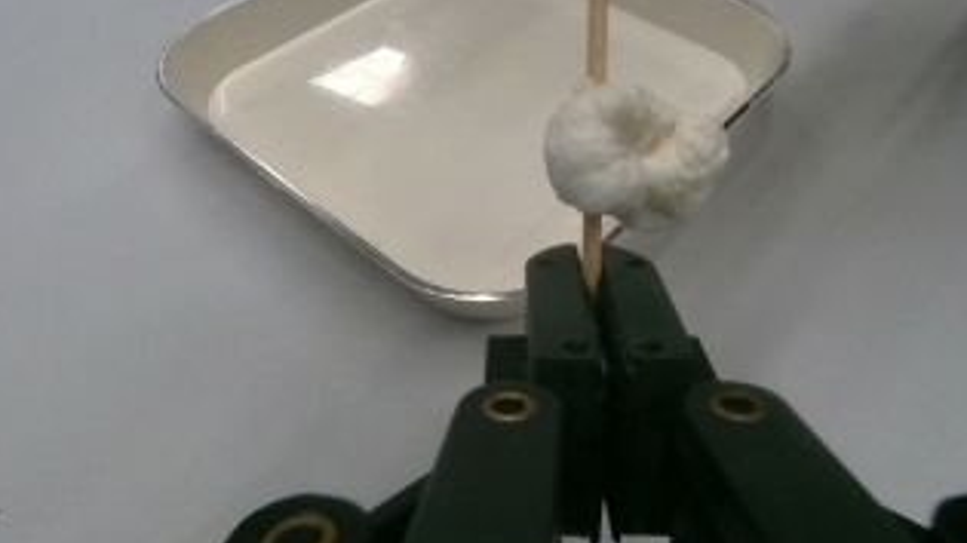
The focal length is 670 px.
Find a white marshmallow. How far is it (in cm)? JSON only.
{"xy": [636, 157], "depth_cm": 8.5}
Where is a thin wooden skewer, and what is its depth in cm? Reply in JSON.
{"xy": [594, 277], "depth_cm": 9.8}
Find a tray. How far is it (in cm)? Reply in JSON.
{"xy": [382, 75], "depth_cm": 21.7}
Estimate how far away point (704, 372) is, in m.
0.078
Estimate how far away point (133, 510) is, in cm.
13.2
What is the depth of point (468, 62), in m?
0.222
